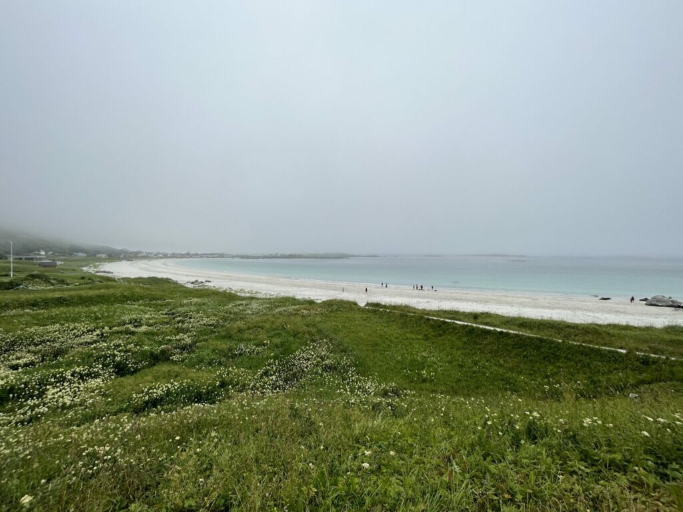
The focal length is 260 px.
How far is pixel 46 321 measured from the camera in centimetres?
2205

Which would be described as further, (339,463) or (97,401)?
(97,401)

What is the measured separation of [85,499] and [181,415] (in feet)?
16.9

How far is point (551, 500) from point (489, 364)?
1628 centimetres

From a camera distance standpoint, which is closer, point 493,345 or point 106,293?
point 493,345

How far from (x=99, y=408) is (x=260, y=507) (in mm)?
11376

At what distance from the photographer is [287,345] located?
2050cm

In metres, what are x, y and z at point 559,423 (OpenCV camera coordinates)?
(5.41, 4.14, 6.39)

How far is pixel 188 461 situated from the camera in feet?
17.9

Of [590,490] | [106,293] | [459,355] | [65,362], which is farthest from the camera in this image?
[106,293]

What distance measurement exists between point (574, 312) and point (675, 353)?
3283cm

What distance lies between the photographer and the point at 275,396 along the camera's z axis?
1223cm

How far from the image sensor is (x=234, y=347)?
19.5 meters

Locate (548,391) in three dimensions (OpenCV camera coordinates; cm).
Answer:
(1161, 761, 1446)

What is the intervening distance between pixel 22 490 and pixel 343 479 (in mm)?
5194

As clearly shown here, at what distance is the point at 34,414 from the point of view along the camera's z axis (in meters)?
10.1

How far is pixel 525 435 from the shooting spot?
6172 millimetres

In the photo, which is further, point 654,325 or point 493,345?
point 654,325

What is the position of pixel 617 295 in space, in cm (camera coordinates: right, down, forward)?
(7322, 1036, 6850)

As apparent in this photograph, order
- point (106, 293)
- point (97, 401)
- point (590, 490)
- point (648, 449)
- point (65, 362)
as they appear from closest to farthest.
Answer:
point (590, 490) < point (648, 449) < point (97, 401) < point (65, 362) < point (106, 293)

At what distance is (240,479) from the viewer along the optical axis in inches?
189

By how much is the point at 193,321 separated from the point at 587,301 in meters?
76.9

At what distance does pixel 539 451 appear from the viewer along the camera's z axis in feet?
17.5
